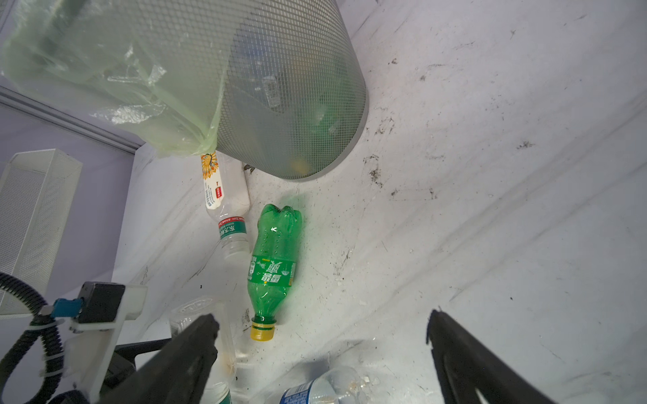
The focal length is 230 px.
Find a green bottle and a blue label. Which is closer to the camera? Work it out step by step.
Green bottle: at (275, 254), depth ≈ 29.2 cm
Blue label: at (302, 392), depth ≈ 23.8 cm
Depths: 23.8 < 29.2
Answer: blue label
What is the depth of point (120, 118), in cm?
16.7
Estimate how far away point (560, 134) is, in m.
0.22
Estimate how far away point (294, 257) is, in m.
0.31
